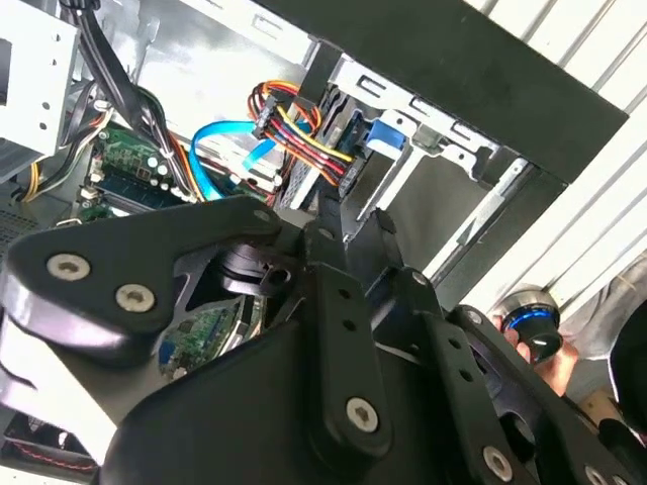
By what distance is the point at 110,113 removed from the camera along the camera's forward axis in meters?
0.305

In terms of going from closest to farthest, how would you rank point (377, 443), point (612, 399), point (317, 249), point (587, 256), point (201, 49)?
1. point (377, 443)
2. point (317, 249)
3. point (201, 49)
4. point (587, 256)
5. point (612, 399)

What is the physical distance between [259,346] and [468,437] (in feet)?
0.132

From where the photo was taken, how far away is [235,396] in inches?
2.51

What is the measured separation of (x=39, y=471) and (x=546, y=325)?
492mm

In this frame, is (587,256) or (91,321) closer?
(91,321)

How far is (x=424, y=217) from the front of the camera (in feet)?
0.965

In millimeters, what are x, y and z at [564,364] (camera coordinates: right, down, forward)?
(275, 140, 450)

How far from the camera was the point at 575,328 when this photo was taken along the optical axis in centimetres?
80.3

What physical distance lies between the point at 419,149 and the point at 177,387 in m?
0.164

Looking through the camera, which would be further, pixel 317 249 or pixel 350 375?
pixel 317 249

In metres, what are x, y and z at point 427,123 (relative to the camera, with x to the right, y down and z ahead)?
(0.046, -0.051, 0.174)

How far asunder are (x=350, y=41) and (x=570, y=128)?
0.335 feet

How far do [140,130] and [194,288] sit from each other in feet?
0.683

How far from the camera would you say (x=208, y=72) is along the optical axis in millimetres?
320

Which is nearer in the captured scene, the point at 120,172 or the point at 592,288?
the point at 120,172

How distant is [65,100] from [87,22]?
0.040m

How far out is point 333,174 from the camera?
0.650ft

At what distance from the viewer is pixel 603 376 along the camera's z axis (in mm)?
1889

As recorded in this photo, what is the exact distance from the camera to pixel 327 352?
0.237 feet

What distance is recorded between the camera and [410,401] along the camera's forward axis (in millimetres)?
80

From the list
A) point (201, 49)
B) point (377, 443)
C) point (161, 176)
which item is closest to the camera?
point (377, 443)

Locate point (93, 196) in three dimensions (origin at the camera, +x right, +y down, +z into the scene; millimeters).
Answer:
(-195, -38, 341)
